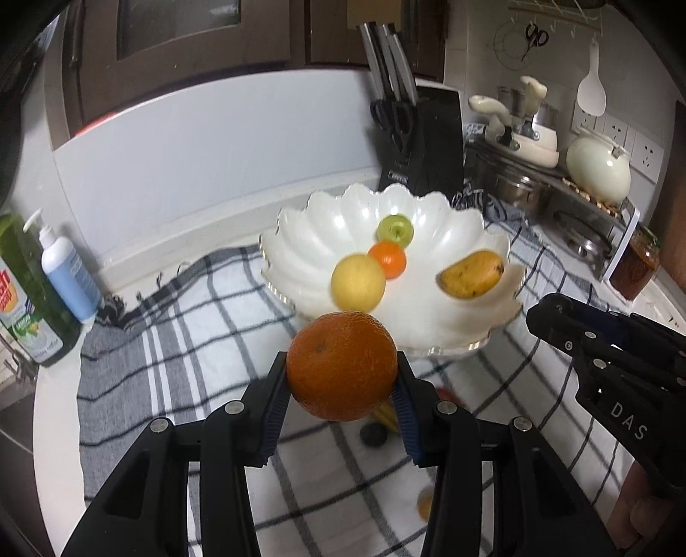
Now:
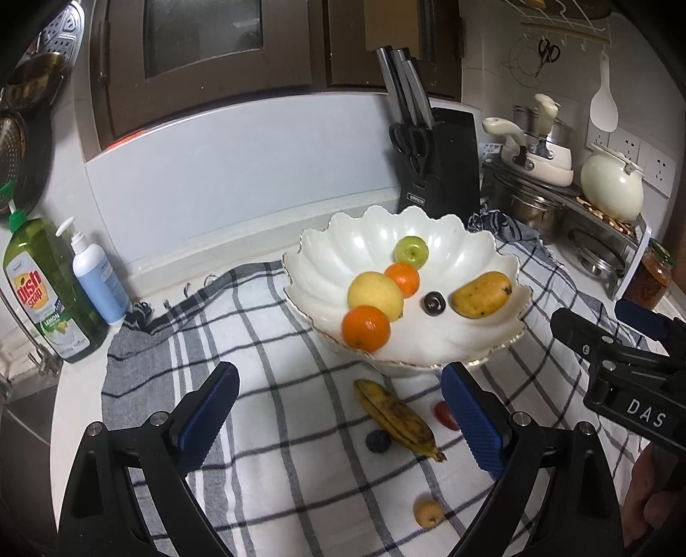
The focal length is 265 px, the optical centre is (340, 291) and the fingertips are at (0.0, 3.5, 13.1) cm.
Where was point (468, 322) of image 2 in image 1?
[459, 302]
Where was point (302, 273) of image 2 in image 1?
[280, 255]
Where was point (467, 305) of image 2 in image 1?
[458, 284]
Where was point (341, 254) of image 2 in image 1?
[320, 234]
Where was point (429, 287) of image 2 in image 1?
[417, 267]
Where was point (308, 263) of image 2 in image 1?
[286, 244]
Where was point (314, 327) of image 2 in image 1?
[295, 312]
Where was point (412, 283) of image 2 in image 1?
[398, 263]
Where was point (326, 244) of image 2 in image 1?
[305, 224]
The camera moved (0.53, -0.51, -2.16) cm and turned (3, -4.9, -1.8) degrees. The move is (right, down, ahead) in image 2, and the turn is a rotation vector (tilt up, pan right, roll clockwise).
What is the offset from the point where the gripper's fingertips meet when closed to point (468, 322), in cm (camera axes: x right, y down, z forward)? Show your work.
In image 1: (459, 302)
Lens distortion: too large to triangulate
Depth by eye ≈ 28.5 cm
Right of the camera ≈ 15.2 cm
Down from the camera ≈ 3.7 cm
From the fingertips = (right, down, depth) − fingertips = (15.2, 3.7, 28.5) − (0.0, 3.5, 13.1) = (15.2, 0.2, 15.4) cm
Would the fingertips close on that exact spot? no
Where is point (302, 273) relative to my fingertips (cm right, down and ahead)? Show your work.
In image 1: (280, 255)
Lens distortion: small
Corrected for the turn = (280, 255) rotated by (-3, 4.9, 1.8) degrees = (305, 268)
Parallax in y = 268 − 273 = -5 px, too small to triangulate
Depth by eye ≈ 30.4 cm
Right of the camera = (x − centre x) × depth / focal length = (302 − 340) × 30.4 / 265 = -4.4 cm
Down from the camera = (y − centre y) × depth / focal length = (273 − 291) × 30.4 / 265 = -2.1 cm
From the fingertips = (right, down, depth) − fingertips = (-4.4, -2.1, 30.4) − (0.0, 3.5, 13.1) = (-4.4, -5.6, 17.3) cm
Would the fingertips close on that exact spot? no
